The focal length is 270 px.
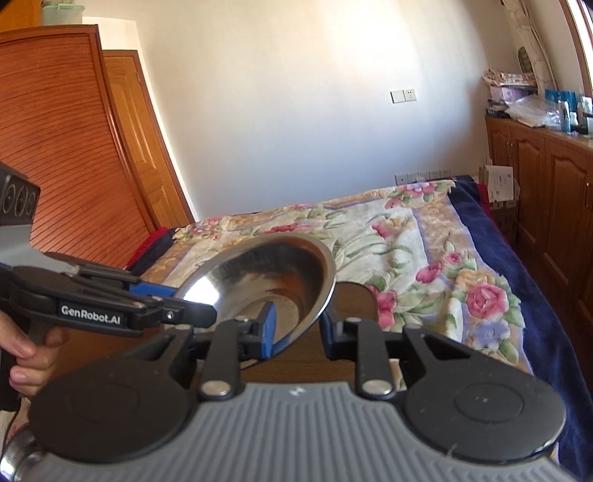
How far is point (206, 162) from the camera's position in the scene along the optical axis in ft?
7.000

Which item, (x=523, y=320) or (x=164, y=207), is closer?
(x=523, y=320)

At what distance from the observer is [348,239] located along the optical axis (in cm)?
95.2

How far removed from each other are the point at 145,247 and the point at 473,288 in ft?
4.436

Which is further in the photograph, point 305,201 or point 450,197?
point 305,201

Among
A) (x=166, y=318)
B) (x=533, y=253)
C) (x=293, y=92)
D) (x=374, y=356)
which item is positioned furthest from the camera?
(x=293, y=92)

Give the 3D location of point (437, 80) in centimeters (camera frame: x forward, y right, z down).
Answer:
(141.3, 92.9, -109.0)

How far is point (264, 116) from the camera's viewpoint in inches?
72.59

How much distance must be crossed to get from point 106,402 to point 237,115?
7.000 ft

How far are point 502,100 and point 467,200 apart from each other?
942mm

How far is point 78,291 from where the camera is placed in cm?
11.6

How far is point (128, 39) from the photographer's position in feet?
5.106

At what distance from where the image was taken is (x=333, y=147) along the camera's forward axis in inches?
72.68

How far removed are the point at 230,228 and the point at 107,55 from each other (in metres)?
1.823

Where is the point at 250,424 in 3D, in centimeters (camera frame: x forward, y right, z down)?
(4.6, -1.0, 3.6)

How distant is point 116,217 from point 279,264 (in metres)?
1.257

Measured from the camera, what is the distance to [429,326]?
515 mm

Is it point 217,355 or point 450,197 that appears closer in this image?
point 217,355

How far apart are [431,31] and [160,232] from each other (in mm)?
2107

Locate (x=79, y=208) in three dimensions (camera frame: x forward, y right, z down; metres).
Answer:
(0.895, -0.943, -0.156)

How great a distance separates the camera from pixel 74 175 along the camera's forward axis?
86.9 centimetres

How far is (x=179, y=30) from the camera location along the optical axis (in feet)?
5.172

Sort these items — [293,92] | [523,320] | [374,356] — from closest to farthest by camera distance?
[374,356], [523,320], [293,92]
